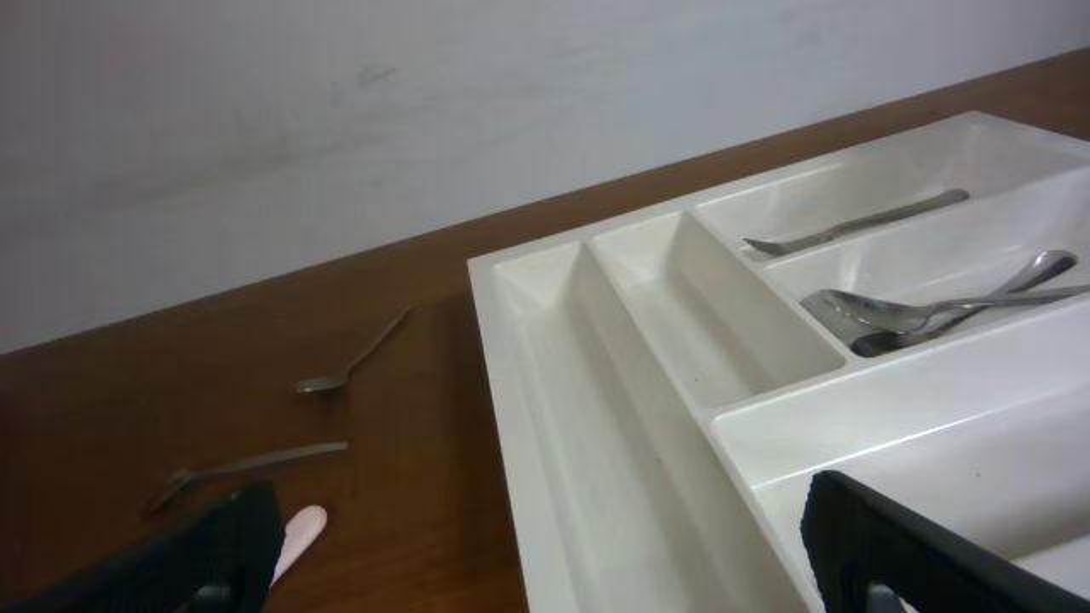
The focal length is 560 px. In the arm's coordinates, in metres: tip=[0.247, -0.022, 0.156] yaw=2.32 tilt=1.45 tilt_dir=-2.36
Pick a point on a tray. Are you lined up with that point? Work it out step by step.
Tray: at (683, 394)
Where the gripper would land if lowered straight down: below the image
Error right in the image ≈ 0.043 m
Error up in the image ≈ 0.139 m
Image right, in the arm's axes = (cos(yaw), sin(yaw)) = (cos(2.32), sin(2.32)) = (-0.681, 0.732)
Image up, in the arm's axes = (-sin(yaw), cos(yaw)) = (-0.732, -0.681)
Move = error right * image right + error up * image up = 0.043 * (-0.681, 0.732) + 0.139 * (-0.732, -0.681) = (-0.131, -0.063) m
New position = tip + move = (0.247, -0.022) + (-0.131, -0.063) = (0.116, -0.085) m
Distance to move = sqrt((-0.131)^2 + (-0.063)^2) = 0.145 m
Lined up (within 0.02 m)? 0.145 >= 0.02, so no
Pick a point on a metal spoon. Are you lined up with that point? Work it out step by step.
Metal spoon: at (1053, 261)
Where the gripper would land if lowered straight down: below the image
Error right in the image ≈ 0.302 m
Error up in the image ≈ 0.256 m
Image right, in the arm's axes = (cos(yaw), sin(yaw)) = (cos(2.32), sin(2.32)) = (-0.681, 0.732)
Image up, in the arm's axes = (-sin(yaw), cos(yaw)) = (-0.732, -0.681)
Move = error right * image right + error up * image up = 0.302 * (-0.681, 0.732) + 0.256 * (-0.732, -0.681) = (-0.393, 0.047) m
New position = tip + move = (0.247, -0.022) + (-0.393, 0.047) = (-0.146, 0.025) m
Distance to move = sqrt((-0.393)^2 + 0.047^2) = 0.396 m
Lined up (within 0.02 m)? 0.396 >= 0.02, so no
